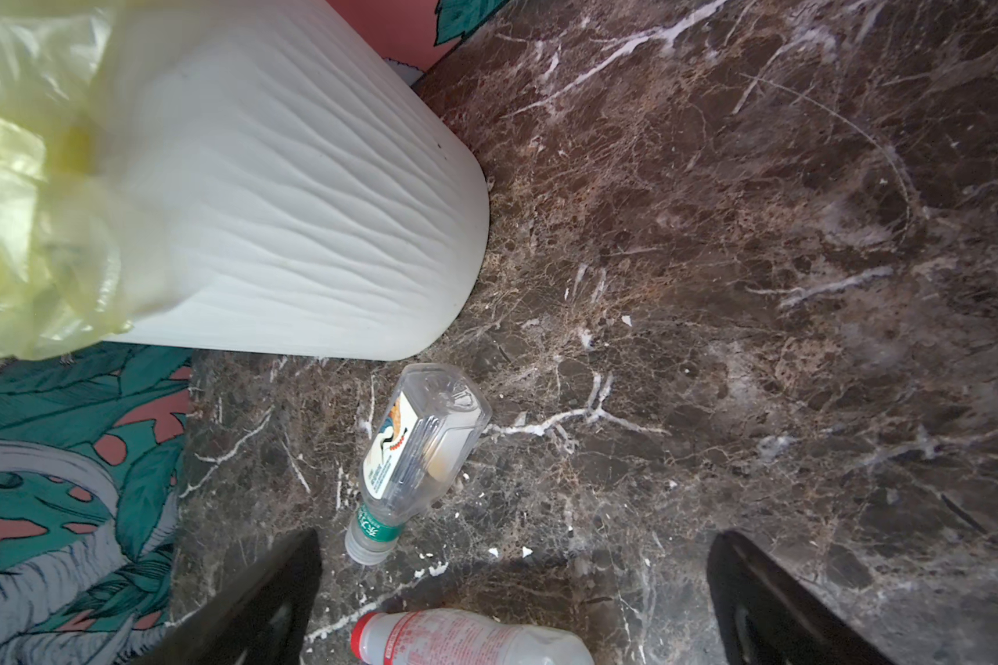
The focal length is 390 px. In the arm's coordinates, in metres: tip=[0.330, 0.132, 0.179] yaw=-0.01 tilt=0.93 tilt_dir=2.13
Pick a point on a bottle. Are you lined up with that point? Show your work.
Bottle: at (440, 412)
Spot straight below the gripper: (674, 490)
Offset right in the image ≈ -0.123 m
Offset up in the image ≈ 0.043 m
Image right, in the arm's axes = (cos(yaw), sin(yaw)) = (cos(-0.01), sin(-0.01)) = (1.000, -0.010)
Image up, in the arm's axes = (-sin(yaw), cos(yaw)) = (0.010, 1.000)
Move = offset right × image right + offset up × image up = -0.123 × (1.000, -0.010) + 0.043 × (0.010, 1.000) = (-0.123, 0.044) m
New position = tip + move = (0.330, 0.132) + (-0.123, 0.044) = (0.207, 0.176) m
Length of the move = √((-0.123)² + 0.044²) = 0.131 m
Lined up (within 0.02 m)? 0.131 ≥ 0.02, so no
